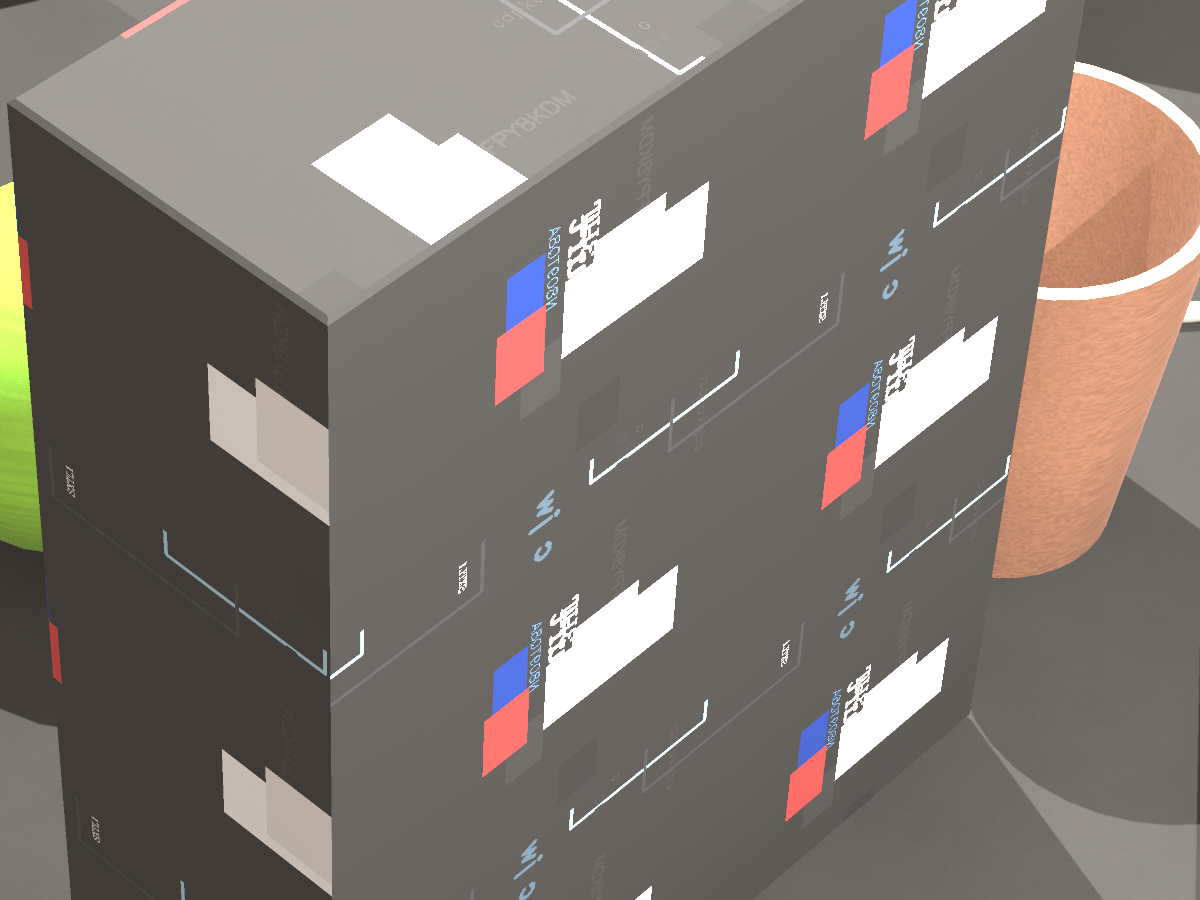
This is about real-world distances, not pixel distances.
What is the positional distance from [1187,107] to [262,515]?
1.220ft

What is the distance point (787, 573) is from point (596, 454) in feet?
0.26

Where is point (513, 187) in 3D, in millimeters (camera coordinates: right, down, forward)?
(-11, -34, 526)

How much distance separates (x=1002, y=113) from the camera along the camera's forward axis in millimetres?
622

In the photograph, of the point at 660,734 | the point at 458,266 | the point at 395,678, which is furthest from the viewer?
the point at 660,734

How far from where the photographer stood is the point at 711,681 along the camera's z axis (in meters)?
0.65

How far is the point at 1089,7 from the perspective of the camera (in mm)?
888

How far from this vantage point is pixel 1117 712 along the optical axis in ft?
2.44

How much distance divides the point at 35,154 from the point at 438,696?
0.330 feet

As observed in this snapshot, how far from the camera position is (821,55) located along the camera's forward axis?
56.9 cm

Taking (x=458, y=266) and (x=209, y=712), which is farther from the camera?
(x=209, y=712)

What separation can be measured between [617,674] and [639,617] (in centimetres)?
1.0

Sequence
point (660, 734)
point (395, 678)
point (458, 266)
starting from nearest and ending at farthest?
1. point (458, 266)
2. point (395, 678)
3. point (660, 734)

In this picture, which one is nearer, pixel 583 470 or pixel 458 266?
pixel 458 266

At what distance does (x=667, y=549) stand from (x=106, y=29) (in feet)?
0.98

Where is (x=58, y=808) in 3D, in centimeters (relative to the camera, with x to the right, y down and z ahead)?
(-9.5, 6.3, 71.8)

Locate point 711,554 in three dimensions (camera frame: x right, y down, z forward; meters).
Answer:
(0.017, 0.016, 0.625)

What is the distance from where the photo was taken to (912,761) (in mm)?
733

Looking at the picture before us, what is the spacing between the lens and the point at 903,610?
0.69 metres

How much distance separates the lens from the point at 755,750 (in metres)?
0.68

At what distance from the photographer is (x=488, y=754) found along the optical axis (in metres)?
0.60

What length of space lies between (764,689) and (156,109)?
0.18m
